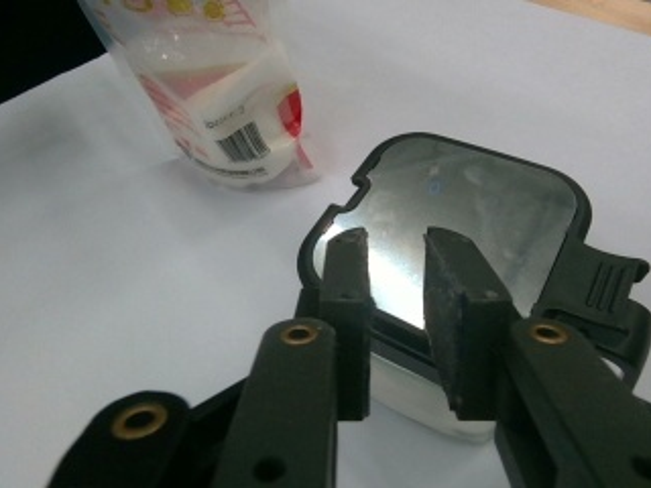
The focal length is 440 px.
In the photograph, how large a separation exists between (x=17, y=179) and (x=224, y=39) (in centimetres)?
24.7

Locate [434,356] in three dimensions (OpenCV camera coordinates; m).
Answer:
(0.023, 0.024, 0.093)

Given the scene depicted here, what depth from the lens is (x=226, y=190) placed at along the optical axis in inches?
11.70

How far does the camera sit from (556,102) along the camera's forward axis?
27.0cm

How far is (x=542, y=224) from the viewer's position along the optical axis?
125mm

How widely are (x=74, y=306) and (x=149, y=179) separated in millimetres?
101

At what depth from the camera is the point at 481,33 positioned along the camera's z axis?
1.110 ft

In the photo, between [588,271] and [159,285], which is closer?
[588,271]

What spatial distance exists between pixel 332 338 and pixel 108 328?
217 millimetres

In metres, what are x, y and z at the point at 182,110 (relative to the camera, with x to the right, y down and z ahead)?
(-0.077, -0.072, 0.246)

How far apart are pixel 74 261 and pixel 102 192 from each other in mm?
61

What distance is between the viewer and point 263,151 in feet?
0.84

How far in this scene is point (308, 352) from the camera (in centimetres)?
6.9

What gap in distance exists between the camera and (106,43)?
26.1cm

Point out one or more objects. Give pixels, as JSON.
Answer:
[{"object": "small white container", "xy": [428, 401]}]

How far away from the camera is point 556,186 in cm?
13.2

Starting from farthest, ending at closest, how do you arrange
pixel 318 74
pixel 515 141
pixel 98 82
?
pixel 98 82 > pixel 318 74 > pixel 515 141

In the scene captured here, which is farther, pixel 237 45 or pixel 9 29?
pixel 9 29
